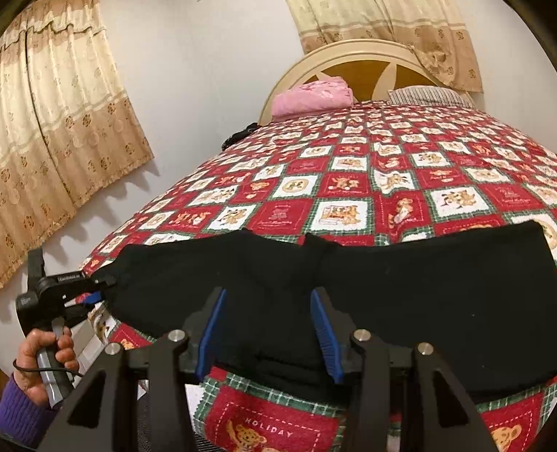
Query: depth from camera for the surface at (137, 295)
Answer in a sentence.
Result: The distance from the camera to the surface at (137, 295) is 9.5 inches.
Query: Of the surface at (380, 100) and the surface at (97, 295), which one is farther from the camera? Answer in a sentence.
Result: In this photo, of the surface at (97, 295) and the surface at (380, 100), the more distant one is the surface at (380, 100).
Query: Depth-wise, which is further back, the surface at (389, 263) or the surface at (329, 333)? Answer in a sentence.
Result: Comparing the surface at (329, 333) and the surface at (389, 263), the more distant object is the surface at (389, 263).
Query: Let me check the distance from the surface at (150, 158) to the surface at (137, 295). Answer in a sentence.
Result: Between the surface at (150, 158) and the surface at (137, 295), the distance is 57.5 inches.
Query: Estimate how far the surface at (135, 167) lies from the surface at (97, 295) in the physical scene. Answer in a sentence.
Result: The Euclidean distance from the surface at (97, 295) to the surface at (135, 167) measures 52.5 inches.
Query: need distance the surface at (329, 333) to the surface at (380, 100)
Answer in a sentence.
Result: As the crow flies, the surface at (329, 333) to the surface at (380, 100) is 70.9 inches.
Query: Depth reading at the surface at (150, 158)? Answer in a sentence.
Result: The distance from the camera to the surface at (150, 158) is 53.8 inches.
Query: I want to know how far the surface at (135, 167) is from the camera. Answer in a sentence.
Result: The distance from the camera to the surface at (135, 167) comes out to 49.8 inches.
